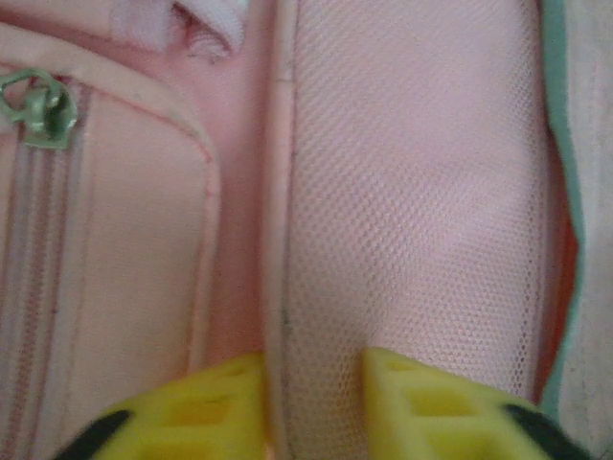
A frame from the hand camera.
Query: Looking at this photo, what's the depth of the point at <482, 248>? No need to be exact.
Result: 0.11 m.
Query: depth of the point at <407, 147>
No need to be exact.
Result: 0.10 m.
Query: Distance of the point at <560, 269> relative to the point at <428, 350>? No need to be exact.
Result: 0.05 m.
